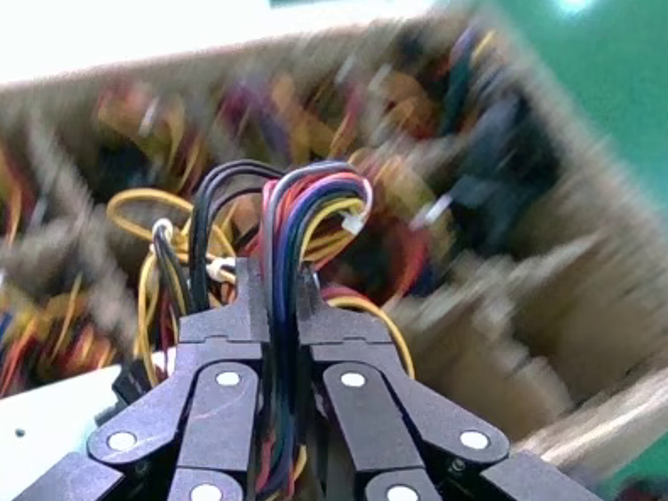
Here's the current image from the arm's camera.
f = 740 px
Prompt: How far away from the viewer does the spot at pixel <604, 417> sit? (in inches) A rough figure will do.
Response: 14

Prompt: Quick check: how far is the spot at pixel <22, 126> from the spot at pixel <604, 417>? (in inches) A rough figure will do.
Response: 12

Prompt: How far from the camera would you say the spot at pixel <22, 126> is? (in inches) A rough figure will do.
Response: 14

Prompt: I'd like to know the distance between the spot at pixel <591, 363> and the spot at pixel <347, 48>. (in inches) A rough figure will do.
Response: 10

Prompt: Distance between the spot at pixel <427, 110> and the spot at pixel <420, 349> please
(in inches) A rough figure will do.
Response: 6

Prompt: What's the depth of the spot at pixel <420, 349> in this frame? (in inches) A rough figure will do.
Response: 16

Prompt: How far does the spot at pixel <427, 110> lie from the point of view of this shot? (in inches) A rough figure will do.
Response: 18

